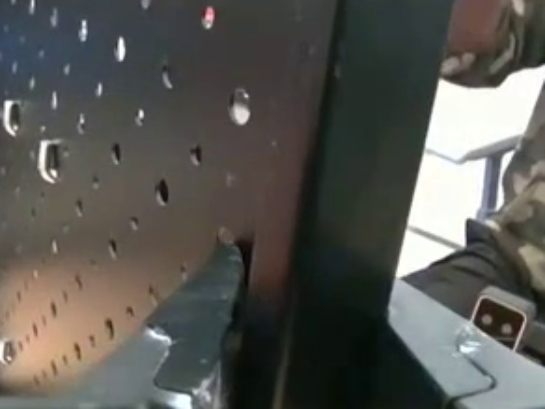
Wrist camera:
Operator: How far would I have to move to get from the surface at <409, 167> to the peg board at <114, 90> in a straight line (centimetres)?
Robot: 8.3 centimetres
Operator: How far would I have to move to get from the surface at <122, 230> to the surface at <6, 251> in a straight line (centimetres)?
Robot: 10.5 centimetres
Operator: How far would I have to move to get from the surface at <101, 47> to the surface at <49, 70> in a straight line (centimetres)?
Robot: 3.7 centimetres
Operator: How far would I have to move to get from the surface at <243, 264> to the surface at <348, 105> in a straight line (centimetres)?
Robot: 3.6 centimetres
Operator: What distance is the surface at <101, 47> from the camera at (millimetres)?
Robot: 137 millimetres
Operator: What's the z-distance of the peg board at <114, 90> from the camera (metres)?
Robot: 0.134 metres
